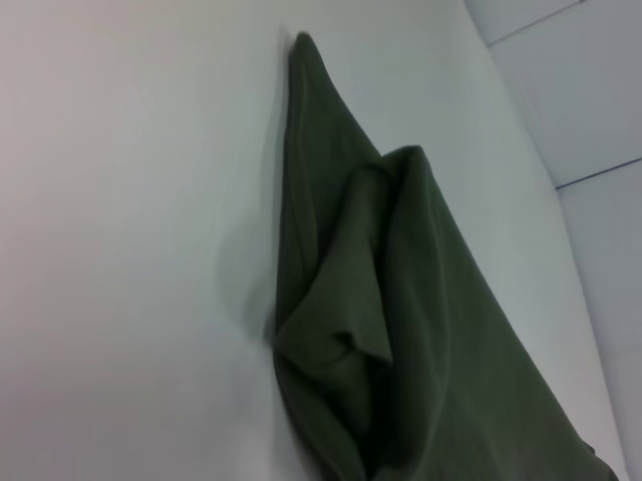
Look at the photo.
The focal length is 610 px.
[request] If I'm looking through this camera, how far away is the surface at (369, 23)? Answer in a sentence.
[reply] It's about 0.474 metres away.
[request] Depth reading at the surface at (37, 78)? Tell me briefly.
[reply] Maybe 0.166 metres.
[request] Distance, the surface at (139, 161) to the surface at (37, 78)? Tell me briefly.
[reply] Around 0.037 metres.
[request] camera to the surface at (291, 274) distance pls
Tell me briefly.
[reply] 0.245 metres or so.
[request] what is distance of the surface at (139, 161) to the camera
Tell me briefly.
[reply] Roughly 0.191 metres from the viewpoint.
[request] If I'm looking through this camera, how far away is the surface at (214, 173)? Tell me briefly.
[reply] 0.224 metres from the camera.
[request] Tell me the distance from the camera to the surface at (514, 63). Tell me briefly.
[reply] 1.052 metres.
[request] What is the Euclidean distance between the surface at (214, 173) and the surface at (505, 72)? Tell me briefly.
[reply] approx 0.954 metres
